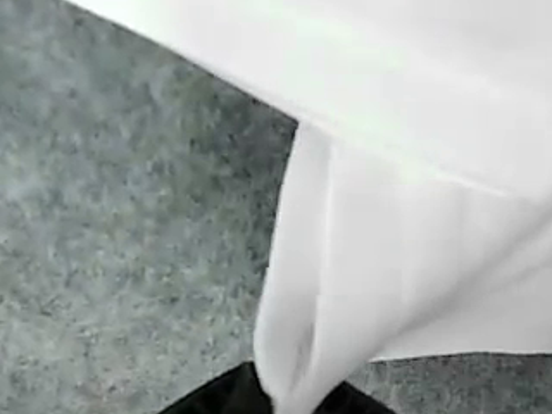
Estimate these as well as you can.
How far does the spot at 240,188 lie from the point of view of this shot?
About 14.0 centimetres from the camera.
How far from the spot at 295,397 is the spot at 240,188?
Straight line: 3.8 centimetres.
What's the depth to the spot at 295,397?
12.5 centimetres, roughly.
Tell me the distance from the viewpoint to the spot at 426,388.
I'd say 14.7 centimetres.
What is the depth value of the spot at 145,59?
The camera is 13.5 centimetres from the spot at 145,59.
